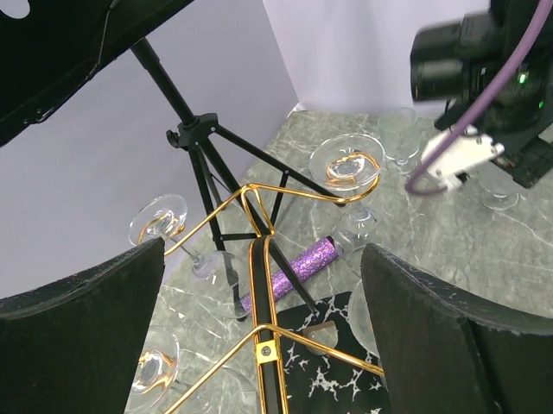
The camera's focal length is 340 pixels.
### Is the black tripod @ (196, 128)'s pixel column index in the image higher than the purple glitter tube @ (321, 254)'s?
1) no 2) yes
1) no

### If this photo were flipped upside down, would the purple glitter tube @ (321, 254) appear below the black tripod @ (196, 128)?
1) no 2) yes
1) no

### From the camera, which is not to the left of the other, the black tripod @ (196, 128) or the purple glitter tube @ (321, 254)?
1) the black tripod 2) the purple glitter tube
2) the purple glitter tube

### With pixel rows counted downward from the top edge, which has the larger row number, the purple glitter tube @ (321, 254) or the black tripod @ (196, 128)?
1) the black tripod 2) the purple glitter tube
2) the purple glitter tube

